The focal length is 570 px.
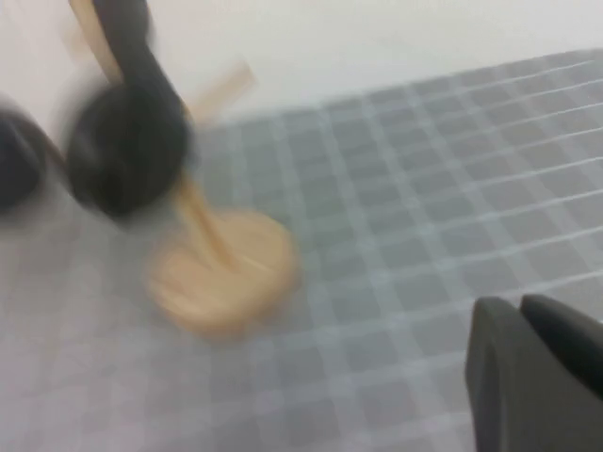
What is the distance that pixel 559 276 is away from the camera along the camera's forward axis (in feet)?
1.28

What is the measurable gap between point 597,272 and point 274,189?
0.911 ft

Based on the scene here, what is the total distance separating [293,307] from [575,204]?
231 mm

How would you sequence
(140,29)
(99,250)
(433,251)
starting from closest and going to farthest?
(140,29) → (433,251) → (99,250)

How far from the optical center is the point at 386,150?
0.55 metres

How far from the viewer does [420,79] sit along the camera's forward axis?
646mm

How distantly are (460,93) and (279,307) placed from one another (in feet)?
1.09

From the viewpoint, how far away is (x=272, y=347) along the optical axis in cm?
39.6

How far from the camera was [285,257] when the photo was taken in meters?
0.44

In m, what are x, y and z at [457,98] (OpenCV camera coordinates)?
(0.171, -0.141, 0.600)

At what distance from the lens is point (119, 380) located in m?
0.40

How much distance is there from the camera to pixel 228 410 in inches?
14.45

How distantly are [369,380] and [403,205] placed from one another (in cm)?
17.5

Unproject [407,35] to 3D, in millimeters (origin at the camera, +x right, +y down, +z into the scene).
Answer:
(122, -212, 615)

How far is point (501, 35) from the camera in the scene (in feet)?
2.04

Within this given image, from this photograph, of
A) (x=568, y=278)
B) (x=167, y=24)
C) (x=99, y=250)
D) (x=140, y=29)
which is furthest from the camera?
(x=167, y=24)

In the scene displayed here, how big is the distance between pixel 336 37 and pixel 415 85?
10.5cm

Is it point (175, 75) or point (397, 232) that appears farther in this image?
point (175, 75)

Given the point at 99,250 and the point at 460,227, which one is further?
the point at 99,250

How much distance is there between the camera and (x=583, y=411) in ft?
0.17

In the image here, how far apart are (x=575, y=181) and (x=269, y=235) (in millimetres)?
250

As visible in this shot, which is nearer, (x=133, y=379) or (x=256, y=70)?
(x=133, y=379)

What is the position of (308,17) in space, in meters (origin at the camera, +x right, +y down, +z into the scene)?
(0.015, -0.225, 0.597)
